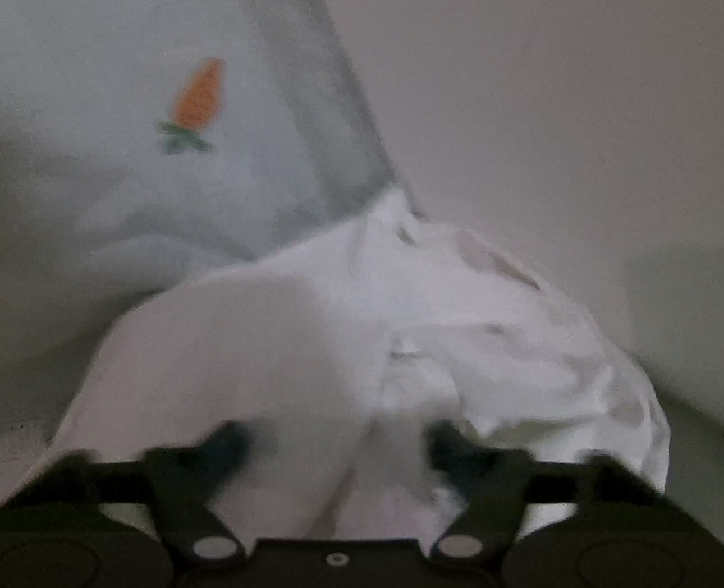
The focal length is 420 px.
Not the pixel distance, the real one: how far is the point located at (x=557, y=75) from the surface at (x=498, y=374)? Use meters. Reply in plain English. -> The real-world distance between the point located at (x=557, y=75) and the surface at (x=498, y=374) is approximately 0.136 m.
Using depth, how far is the surface at (x=669, y=234) from the surface at (x=548, y=27)? Use meters. Reply in plain English. -> The straight-line distance between the surface at (x=669, y=234) and the surface at (x=548, y=27) is 0.093 m.
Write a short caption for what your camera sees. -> Rumpled white cloth in front of a gripper
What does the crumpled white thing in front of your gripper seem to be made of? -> It seems to be made of thin, soft fabric.
between the surface at (x=95, y=343) and the surface at (x=669, y=234) which is further from camera
Reply in plain English. -> Of the surface at (x=95, y=343) and the surface at (x=669, y=234), the camera is farther from the surface at (x=95, y=343).
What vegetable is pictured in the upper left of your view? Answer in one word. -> Carrot
delta depth the surface at (x=366, y=102) vs the point located at (x=557, y=75)? Use meters. Reply in plain English. -> With the point located at (x=557, y=75) set to zero depth, the surface at (x=366, y=102) sits at 0.086 m.
